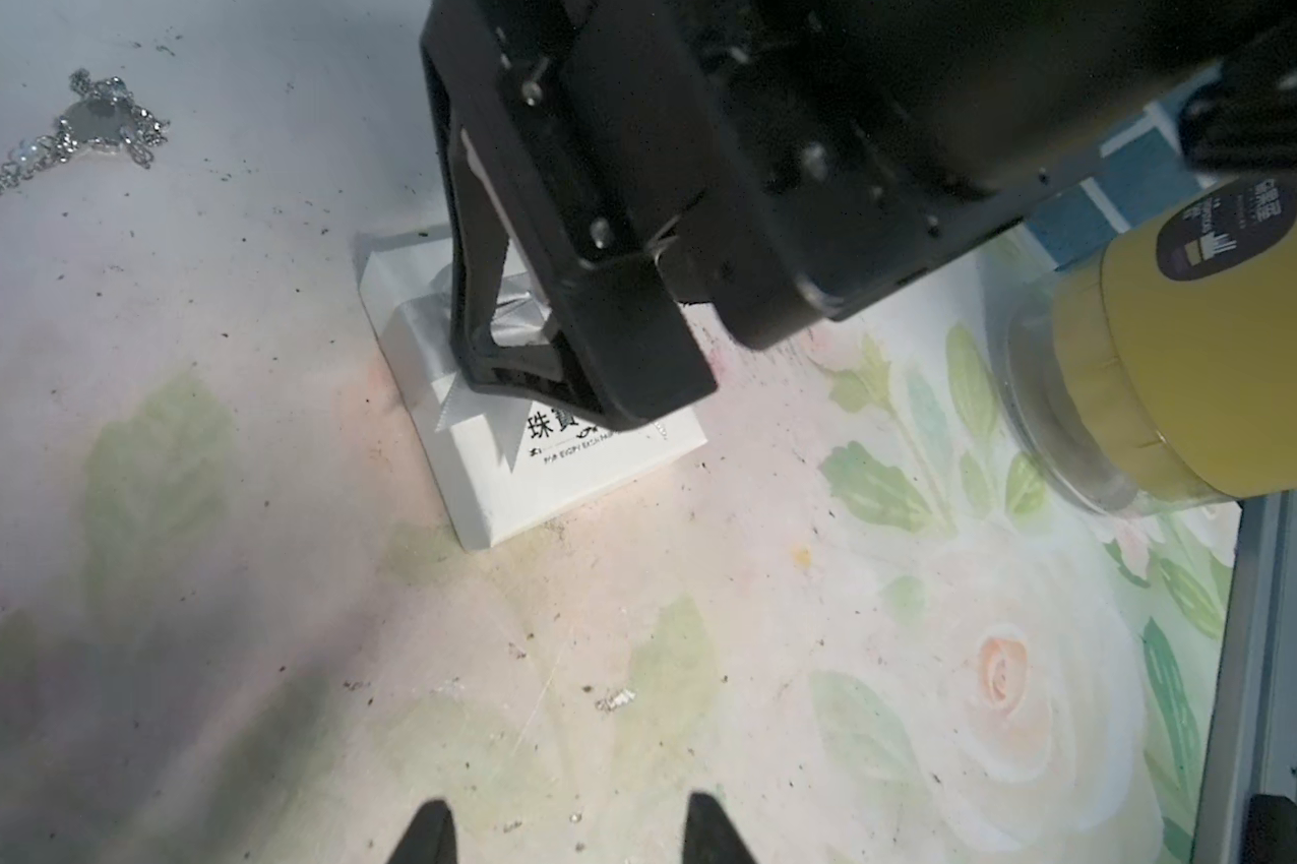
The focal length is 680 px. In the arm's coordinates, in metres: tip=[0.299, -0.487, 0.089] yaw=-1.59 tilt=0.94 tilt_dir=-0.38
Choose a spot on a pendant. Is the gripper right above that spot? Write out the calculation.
Pendant: at (104, 126)
Going straight down, the gripper lands at: (433, 772)
Gap right in the image ≈ -0.091 m
Gap up in the image ≈ 0.134 m
Image right, in the arm's axes = (cos(yaw), sin(yaw)) = (cos(-1.59), sin(-1.59)) = (-0.019, -1.000)
Image up, in the arm's axes = (-sin(yaw), cos(yaw)) = (1.000, -0.019)
Move = gap right * image right + gap up * image up = -0.091 * (-0.019, -1.000) + 0.134 * (1.000, -0.019) = (0.136, 0.088) m
Target = tip + move = (0.299, -0.487) + (0.136, 0.088) = (0.435, -0.399) m
Distance to move = sqrt(0.136^2 + 0.088^2) = 0.162 m
Lined up (within 0.02 m)? 0.162 >= 0.02, so no
